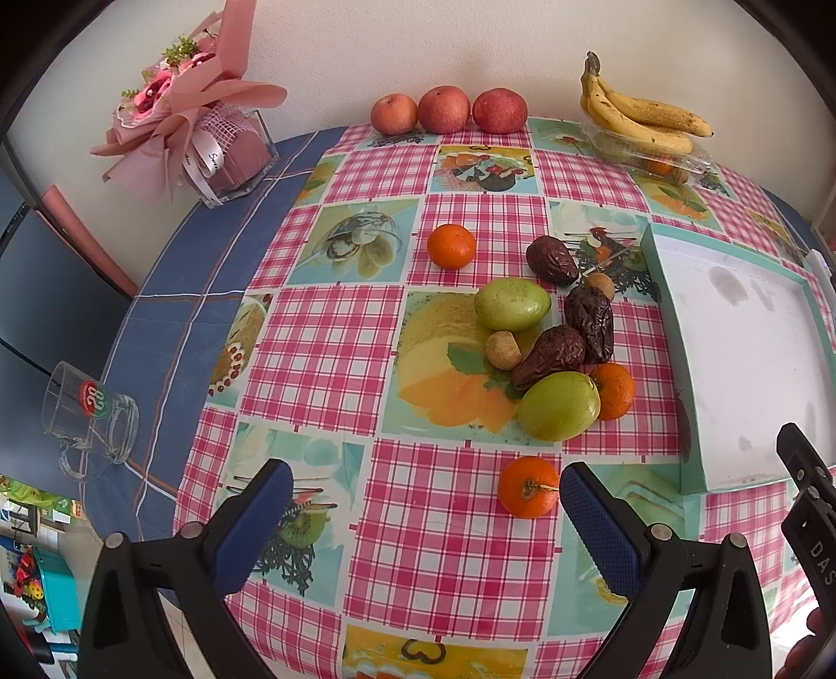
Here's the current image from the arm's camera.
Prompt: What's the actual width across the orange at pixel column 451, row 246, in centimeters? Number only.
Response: 3.8

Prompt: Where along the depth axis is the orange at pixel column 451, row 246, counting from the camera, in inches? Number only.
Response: 9.0

